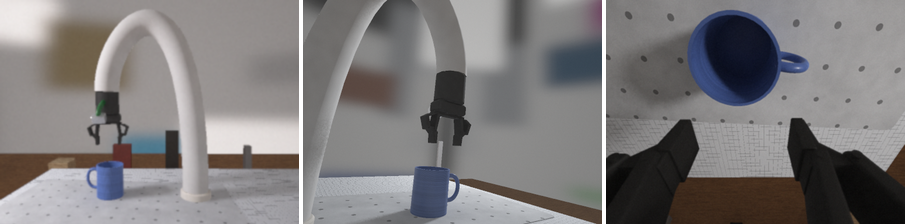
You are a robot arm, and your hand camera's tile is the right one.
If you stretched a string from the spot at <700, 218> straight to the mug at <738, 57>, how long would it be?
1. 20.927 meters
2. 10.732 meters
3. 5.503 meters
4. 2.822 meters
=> 4
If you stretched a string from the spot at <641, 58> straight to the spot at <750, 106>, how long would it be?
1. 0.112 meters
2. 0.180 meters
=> 2
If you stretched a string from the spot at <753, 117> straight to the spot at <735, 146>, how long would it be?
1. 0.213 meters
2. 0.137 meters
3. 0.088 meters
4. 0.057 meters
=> 3
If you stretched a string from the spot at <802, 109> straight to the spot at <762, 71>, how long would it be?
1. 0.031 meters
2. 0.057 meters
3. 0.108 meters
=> 3
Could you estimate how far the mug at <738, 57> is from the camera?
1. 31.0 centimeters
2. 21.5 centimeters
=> 2
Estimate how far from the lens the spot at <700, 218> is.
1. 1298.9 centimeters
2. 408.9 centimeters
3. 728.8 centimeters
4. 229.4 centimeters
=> 4
